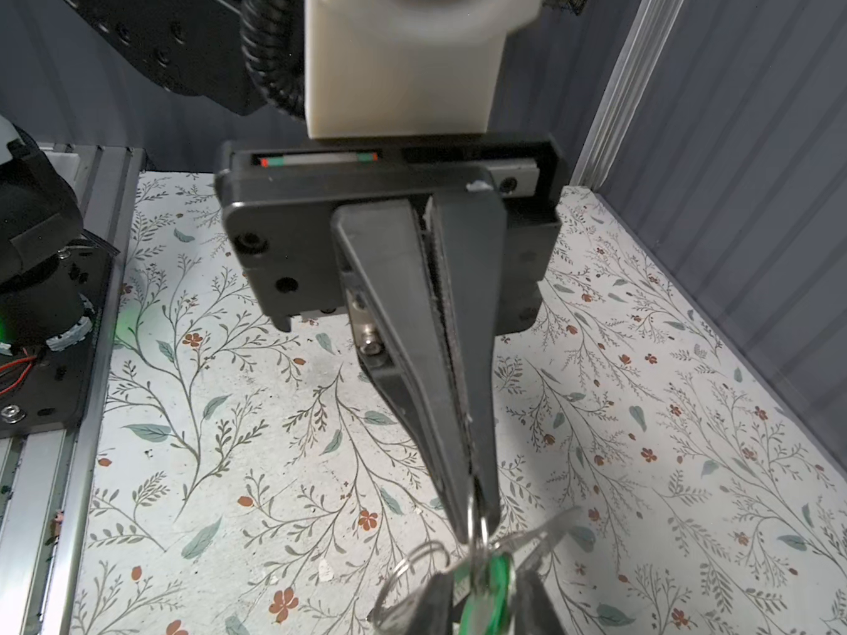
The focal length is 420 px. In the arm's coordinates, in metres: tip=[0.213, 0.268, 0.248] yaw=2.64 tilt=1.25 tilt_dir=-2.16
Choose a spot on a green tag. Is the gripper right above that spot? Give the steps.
Green tag: pixel (483, 612)
Going straight down, the gripper lands at: (481, 595)
Gap right in the picture ~ 0.001 m
Gap up in the picture ~ -0.003 m
Picture right, in the arm's axes = (cos(yaw), sin(yaw)) = (cos(2.64), sin(2.64)) = (-0.877, 0.481)
Picture up, in the arm's axes = (-sin(yaw), cos(yaw)) = (-0.481, -0.877)
Move = gap right * picture right + gap up * picture up = 0.001 * (-0.877, 0.481) + (-0.003) * (-0.481, -0.877) = (0.001, 0.003) m
New position = tip + move = (0.213, 0.268) + (0.001, 0.003) = (0.214, 0.271) m
Length of the move = sqrt(0.001**2 + 0.003**2) = 0.003 m
Lined up (within 0.02 m)? 0.003 < 0.02, so yes
